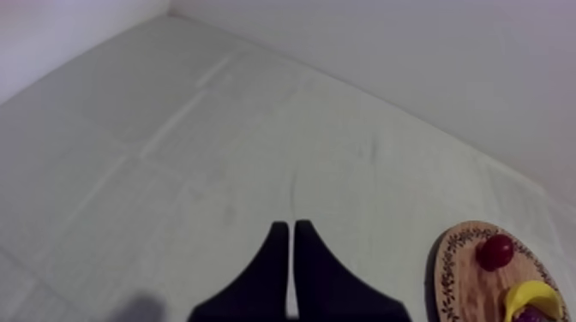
Question: So how far is point x=420, y=125 from point x=195, y=171?
(a) 65.7 cm
(b) 46.0 cm
Answer: b

Question: So how far is point x=417, y=141 from point x=42, y=107?
(a) 106.2 cm
(b) 62.9 cm
(c) 37.3 cm
(d) 22.1 cm
Answer: b

Question: So how far is point x=485, y=75 from point x=339, y=104?
(a) 31.8 cm
(b) 53.9 cm
Answer: a

Question: Quick one: depth of point x=42, y=107?
(a) 150.7 cm
(b) 75.9 cm
(c) 299.3 cm
(d) 38.2 cm
Answer: d

